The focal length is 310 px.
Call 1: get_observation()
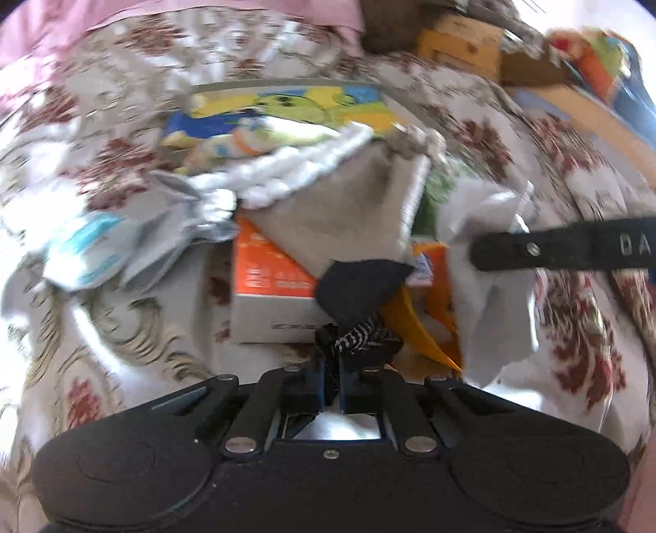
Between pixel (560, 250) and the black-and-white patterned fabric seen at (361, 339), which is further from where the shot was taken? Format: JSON {"estimate": "black-and-white patterned fabric seen at (361, 339)"}
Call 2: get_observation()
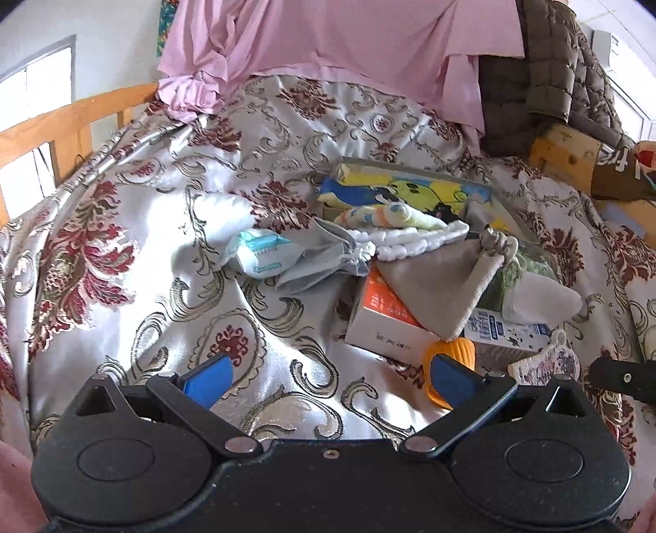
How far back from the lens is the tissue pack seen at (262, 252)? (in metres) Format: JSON {"estimate_m": 0.291}
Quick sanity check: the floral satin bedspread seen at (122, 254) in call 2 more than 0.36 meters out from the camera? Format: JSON {"estimate": false}
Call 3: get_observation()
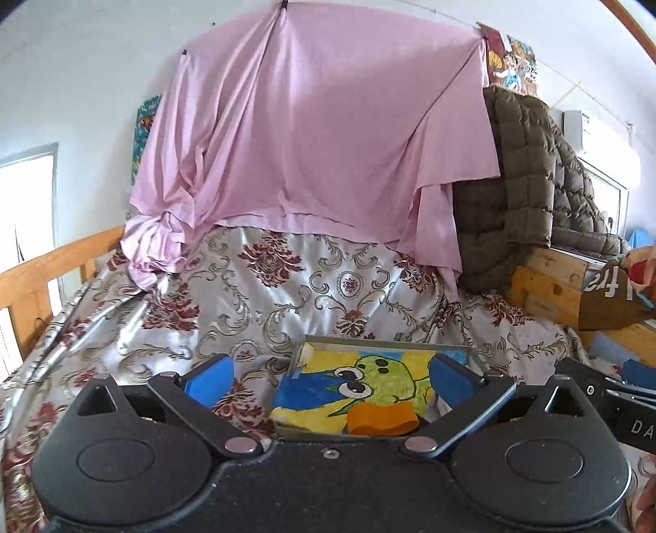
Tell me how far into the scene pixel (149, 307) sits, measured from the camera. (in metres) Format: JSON {"estimate_m": 0.518}
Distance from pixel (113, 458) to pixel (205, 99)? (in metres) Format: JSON {"estimate_m": 1.209}
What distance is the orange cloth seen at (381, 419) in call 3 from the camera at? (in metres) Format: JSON {"estimate_m": 0.387}
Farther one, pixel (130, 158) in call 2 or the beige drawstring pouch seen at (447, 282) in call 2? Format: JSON {"estimate": "pixel (130, 158) in call 2"}
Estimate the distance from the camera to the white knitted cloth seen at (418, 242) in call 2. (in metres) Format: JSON {"estimate_m": 0.278}
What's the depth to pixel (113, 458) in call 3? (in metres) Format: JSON {"estimate_m": 0.045}
